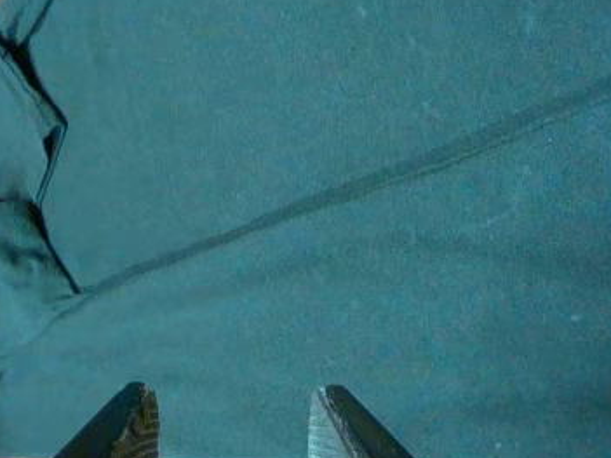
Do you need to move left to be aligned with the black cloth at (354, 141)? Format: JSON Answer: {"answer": false}
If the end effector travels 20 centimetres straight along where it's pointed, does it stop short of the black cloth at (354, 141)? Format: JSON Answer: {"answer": false}
